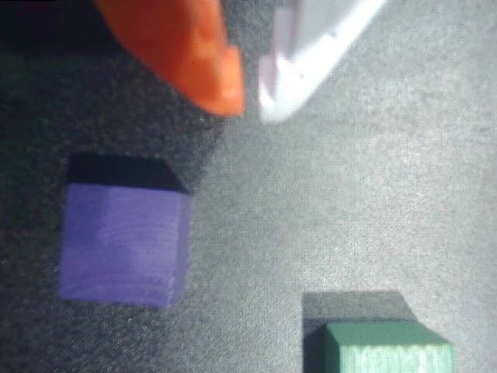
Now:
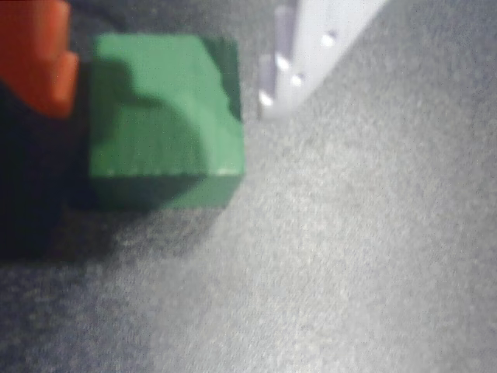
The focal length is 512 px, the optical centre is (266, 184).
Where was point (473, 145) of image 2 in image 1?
out of view
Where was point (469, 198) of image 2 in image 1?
out of view
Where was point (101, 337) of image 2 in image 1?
out of view
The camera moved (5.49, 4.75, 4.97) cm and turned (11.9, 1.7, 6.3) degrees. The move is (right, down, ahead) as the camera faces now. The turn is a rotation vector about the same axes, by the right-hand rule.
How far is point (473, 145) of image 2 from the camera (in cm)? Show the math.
Same point in image 1: out of view, so can't triangulate
Estimated depth: about 6.9 cm
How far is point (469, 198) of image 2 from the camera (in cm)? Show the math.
Same point in image 1: out of view, so can't triangulate
Estimated depth: about 6.7 cm
